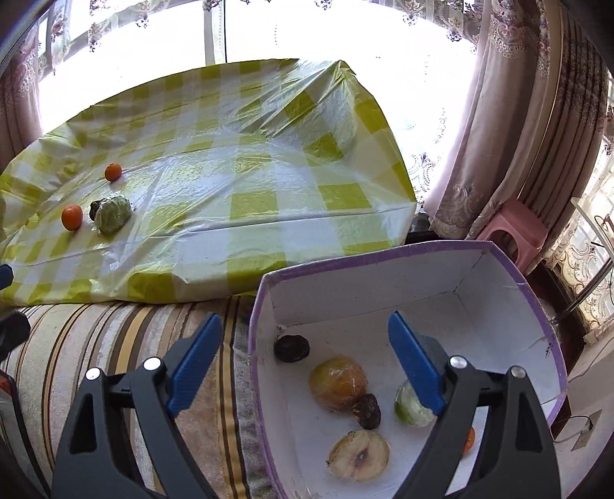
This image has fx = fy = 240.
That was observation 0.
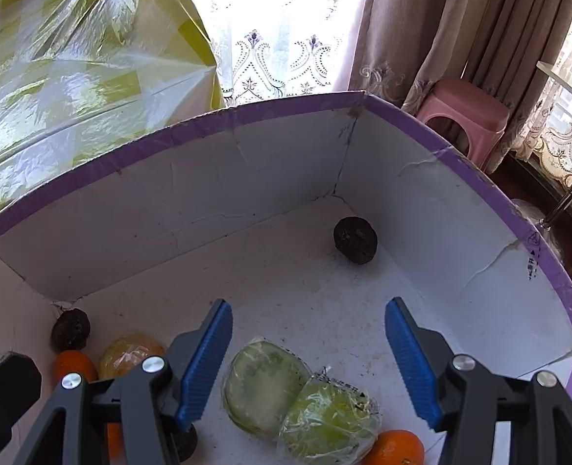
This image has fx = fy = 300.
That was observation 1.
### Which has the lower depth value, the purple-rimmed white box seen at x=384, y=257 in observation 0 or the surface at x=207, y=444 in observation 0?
The surface at x=207, y=444 in observation 0

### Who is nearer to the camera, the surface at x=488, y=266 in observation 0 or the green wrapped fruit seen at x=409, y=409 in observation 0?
The green wrapped fruit seen at x=409, y=409 in observation 0

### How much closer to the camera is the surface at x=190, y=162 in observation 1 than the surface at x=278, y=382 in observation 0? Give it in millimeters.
44 millimetres

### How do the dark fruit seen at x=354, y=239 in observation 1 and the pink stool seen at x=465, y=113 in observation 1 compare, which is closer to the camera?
The dark fruit

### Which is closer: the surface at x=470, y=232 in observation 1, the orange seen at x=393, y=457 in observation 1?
The orange seen at x=393, y=457 in observation 1

